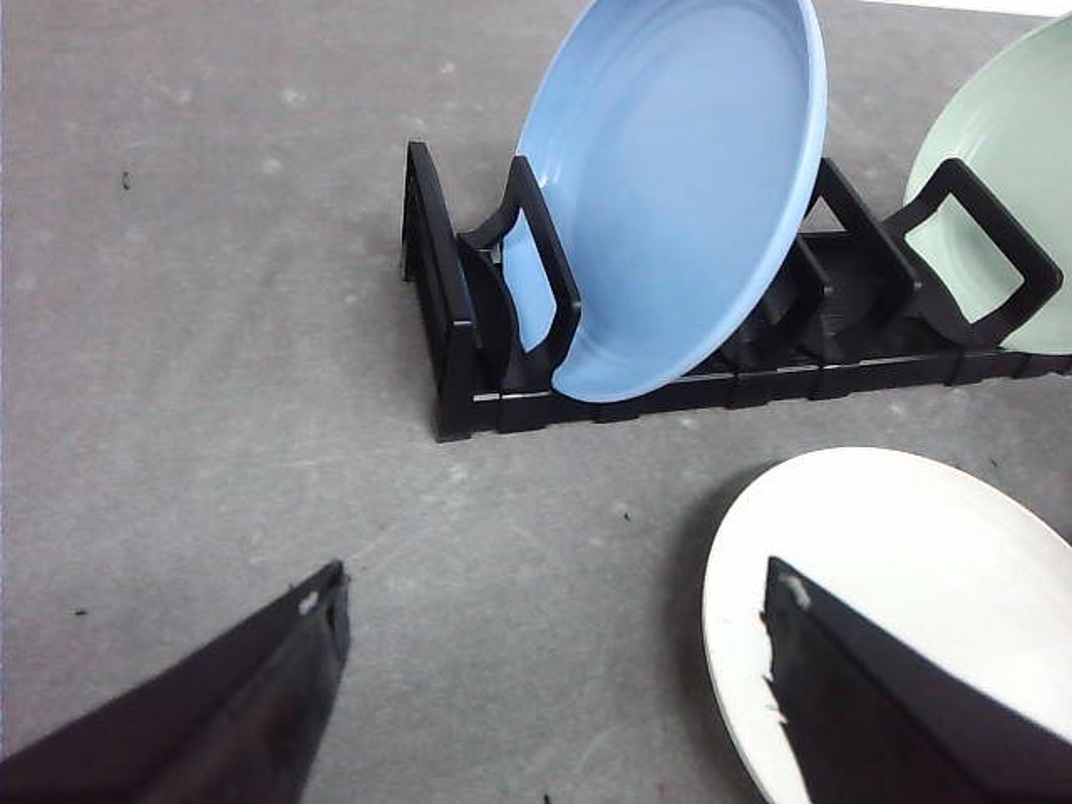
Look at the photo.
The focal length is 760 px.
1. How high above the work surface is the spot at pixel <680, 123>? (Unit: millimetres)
It's 115 mm up.
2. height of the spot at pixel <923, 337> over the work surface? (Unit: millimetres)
Its height is 16 mm.
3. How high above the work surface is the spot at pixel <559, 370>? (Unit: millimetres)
It's 30 mm up.
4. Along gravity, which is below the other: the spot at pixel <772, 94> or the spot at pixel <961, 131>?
The spot at pixel <961, 131> is lower.
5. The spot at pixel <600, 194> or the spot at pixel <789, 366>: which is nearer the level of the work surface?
The spot at pixel <789, 366> is lower.
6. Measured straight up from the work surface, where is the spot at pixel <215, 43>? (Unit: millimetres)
Its height is 0 mm.
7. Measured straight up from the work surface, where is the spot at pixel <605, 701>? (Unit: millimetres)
It's 0 mm up.
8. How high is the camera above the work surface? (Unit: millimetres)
It's 296 mm up.
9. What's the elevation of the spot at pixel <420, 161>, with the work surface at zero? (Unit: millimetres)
Its height is 76 mm.
